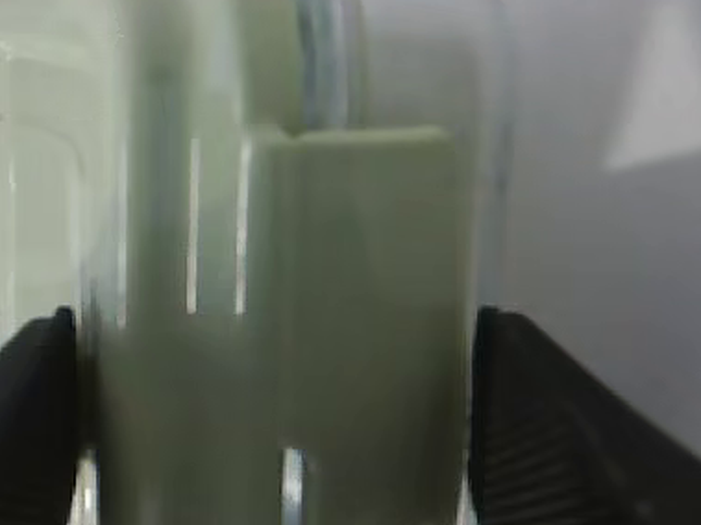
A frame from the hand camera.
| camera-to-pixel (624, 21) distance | 11.8 cm |
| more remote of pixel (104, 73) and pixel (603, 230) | pixel (603, 230) |
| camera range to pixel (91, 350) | 10.7 cm |
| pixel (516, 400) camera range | 10.1 cm |
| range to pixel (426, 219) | 9.4 cm |
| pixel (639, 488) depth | 8.1 cm |
